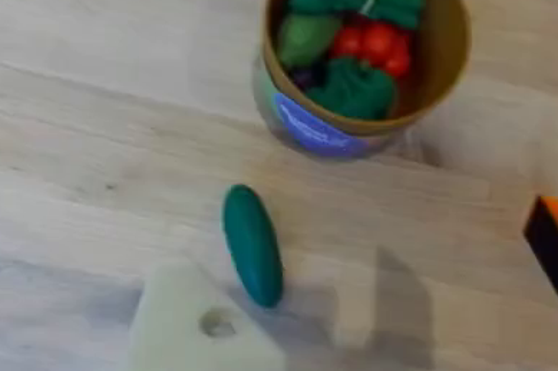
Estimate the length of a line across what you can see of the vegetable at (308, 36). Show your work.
Physical span ~ 3.2 cm
Edge pixels: (307, 64), (309, 14)
Span in the image = sqrt((309 - 307)**2 + (64 - 14)**2) = 50 px
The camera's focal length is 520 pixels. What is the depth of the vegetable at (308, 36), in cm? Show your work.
Depth = focal length * physical span / span in the image = 520 * 3.2 / 50 = 33.3 cm
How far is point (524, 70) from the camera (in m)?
0.456
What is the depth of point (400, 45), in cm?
38.0
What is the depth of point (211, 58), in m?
0.419
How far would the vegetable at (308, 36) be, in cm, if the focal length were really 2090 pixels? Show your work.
Depth = focal length * physical span / span in the image = 2090 * 3.2 / 50 = 133.8 cm
